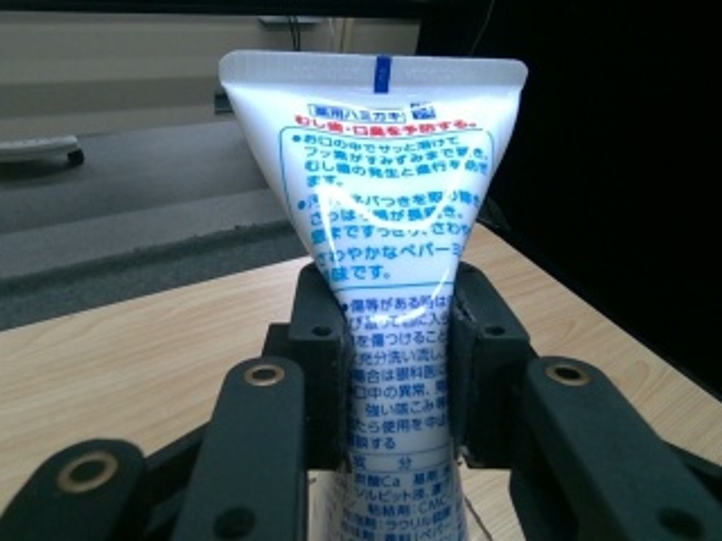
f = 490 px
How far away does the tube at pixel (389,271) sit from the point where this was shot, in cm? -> 8.9 centimeters
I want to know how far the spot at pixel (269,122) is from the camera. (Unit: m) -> 0.093 meters
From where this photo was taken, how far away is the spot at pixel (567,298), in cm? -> 48.6 centimeters
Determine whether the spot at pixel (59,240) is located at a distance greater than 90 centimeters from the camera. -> yes
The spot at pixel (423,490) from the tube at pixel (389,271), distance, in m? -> 0.039 meters
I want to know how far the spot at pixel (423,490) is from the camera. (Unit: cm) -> 8.6 centimeters
